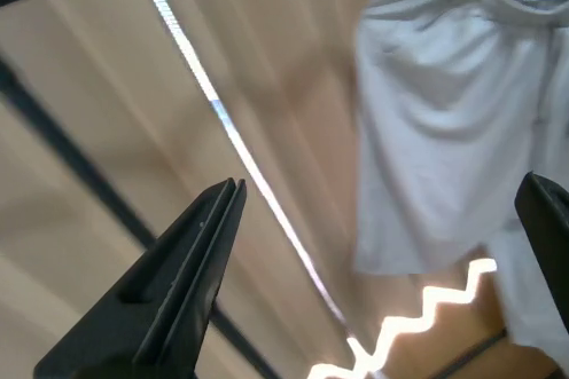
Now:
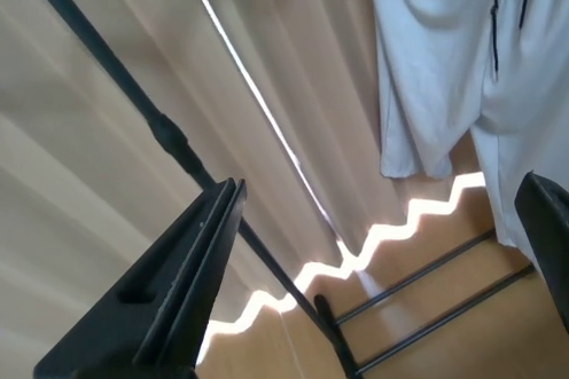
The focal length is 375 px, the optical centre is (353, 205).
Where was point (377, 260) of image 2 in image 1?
[394, 358]
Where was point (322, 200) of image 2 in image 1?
[334, 299]
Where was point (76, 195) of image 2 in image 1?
[59, 314]
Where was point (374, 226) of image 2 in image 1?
[388, 318]
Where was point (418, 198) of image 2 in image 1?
[433, 285]
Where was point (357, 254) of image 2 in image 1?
[371, 352]
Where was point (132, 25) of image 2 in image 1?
[137, 134]
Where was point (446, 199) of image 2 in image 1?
[463, 287]
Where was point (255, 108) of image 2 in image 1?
[266, 210]
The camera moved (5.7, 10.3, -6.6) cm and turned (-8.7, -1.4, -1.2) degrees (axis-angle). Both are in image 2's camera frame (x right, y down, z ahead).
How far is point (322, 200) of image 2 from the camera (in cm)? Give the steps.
Match in image 1: (334, 299)
Lens distortion: small
Corrected for the turn = (334, 299) rotated by (8.7, 1.4, 1.2) degrees = (342, 240)
Parallax in y = 240 − 200 = 40 px
Pixels from centre = 240 − 205 = 35 px
Depth = (focal length × move down − pixels from centre × move ahead) / parallax = (375 × 10.3 − 35 × (-6.6)) / 40 = (3862.5 − (-231)) / 40 = 4093.5 / 40 = 102.3 cm
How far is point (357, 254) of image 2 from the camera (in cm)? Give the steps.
Match in image 1: (371, 352)
Lens distortion: small
Corrected for the turn = (371, 352) rotated by (8.7, 1.4, 1.2) degrees = (377, 290)
Parallax in y = 290 − 254 = 36 px
Pixels from centre = 290 − 205 = 85 px
Depth = (focal length × move down − pixels from centre × move ahead) / parallax = (375 × 10.3 − 85 × (-6.6)) / 36 = (3862.5 − (-561)) / 36 = 4423.5 / 36 = 122.9 cm
